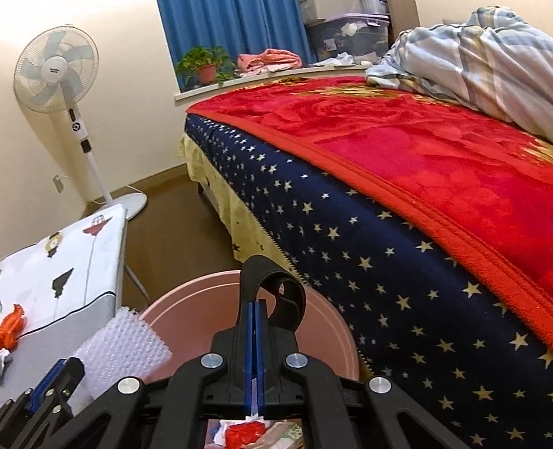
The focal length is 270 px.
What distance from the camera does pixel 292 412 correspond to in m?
0.063

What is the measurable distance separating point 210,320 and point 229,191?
23.6cm

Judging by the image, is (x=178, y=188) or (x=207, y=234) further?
(x=178, y=188)

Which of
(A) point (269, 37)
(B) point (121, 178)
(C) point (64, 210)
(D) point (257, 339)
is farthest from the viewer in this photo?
(A) point (269, 37)

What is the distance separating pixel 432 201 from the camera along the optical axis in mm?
157

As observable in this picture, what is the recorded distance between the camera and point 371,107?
0.366 meters

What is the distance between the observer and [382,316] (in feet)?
0.572

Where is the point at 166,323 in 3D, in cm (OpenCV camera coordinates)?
(-13.5, 12.1, 29.2)

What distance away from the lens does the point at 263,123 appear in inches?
15.42

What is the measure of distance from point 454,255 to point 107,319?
35.2cm

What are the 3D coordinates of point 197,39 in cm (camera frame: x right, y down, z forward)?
(-59.0, -151.0, 170.8)

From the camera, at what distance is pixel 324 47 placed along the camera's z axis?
6.552 feet

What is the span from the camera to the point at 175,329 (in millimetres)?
300

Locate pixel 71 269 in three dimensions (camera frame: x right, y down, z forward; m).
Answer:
(-0.369, 0.074, 0.372)

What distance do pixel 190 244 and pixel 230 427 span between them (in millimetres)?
778

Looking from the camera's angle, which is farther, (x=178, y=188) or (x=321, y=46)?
(x=321, y=46)

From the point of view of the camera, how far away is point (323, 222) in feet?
0.726

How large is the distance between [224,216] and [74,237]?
35.4 centimetres

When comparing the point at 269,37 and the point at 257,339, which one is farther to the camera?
the point at 269,37

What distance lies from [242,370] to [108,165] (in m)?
1.642

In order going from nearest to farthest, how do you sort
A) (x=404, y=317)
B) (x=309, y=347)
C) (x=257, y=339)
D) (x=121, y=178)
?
1. (x=257, y=339)
2. (x=404, y=317)
3. (x=309, y=347)
4. (x=121, y=178)

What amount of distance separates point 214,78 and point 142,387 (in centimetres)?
189.1

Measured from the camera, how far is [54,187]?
98.6cm
